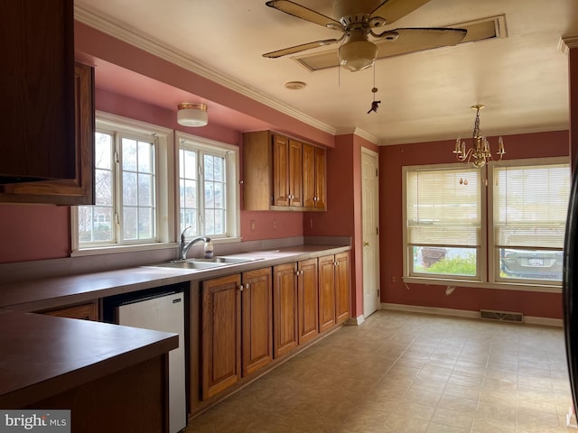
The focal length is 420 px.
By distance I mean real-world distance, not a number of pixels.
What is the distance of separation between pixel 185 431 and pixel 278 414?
60cm

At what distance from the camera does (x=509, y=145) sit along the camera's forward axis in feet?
17.0

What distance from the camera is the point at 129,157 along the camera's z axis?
310cm

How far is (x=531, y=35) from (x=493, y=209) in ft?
10.4

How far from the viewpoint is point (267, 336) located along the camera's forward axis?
3.41 meters

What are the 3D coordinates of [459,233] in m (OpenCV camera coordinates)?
(2.23, 0.22, 5.48)

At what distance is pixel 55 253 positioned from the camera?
2.48m

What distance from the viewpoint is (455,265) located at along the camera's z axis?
18.1 ft

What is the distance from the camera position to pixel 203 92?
9.65ft

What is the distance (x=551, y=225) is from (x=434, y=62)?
3.18m

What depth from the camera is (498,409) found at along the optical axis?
2.79m

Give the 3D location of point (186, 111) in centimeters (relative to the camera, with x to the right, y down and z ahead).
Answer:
(-74, -75, 300)

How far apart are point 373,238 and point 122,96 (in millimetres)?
3837

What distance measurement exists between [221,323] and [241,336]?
0.92ft

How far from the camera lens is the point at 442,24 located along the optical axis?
7.70 ft

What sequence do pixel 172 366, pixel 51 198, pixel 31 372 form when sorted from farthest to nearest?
pixel 172 366
pixel 51 198
pixel 31 372

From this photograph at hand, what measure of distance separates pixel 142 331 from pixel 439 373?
286cm

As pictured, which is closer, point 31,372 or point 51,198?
point 31,372

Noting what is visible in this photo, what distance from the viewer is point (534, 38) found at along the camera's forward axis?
8.27ft

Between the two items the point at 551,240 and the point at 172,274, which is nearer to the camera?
the point at 172,274

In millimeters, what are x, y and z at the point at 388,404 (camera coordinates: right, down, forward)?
(687, 1295, 2877)

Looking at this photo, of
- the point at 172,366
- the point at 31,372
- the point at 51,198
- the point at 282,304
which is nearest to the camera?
the point at 31,372

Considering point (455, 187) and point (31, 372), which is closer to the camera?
point (31, 372)
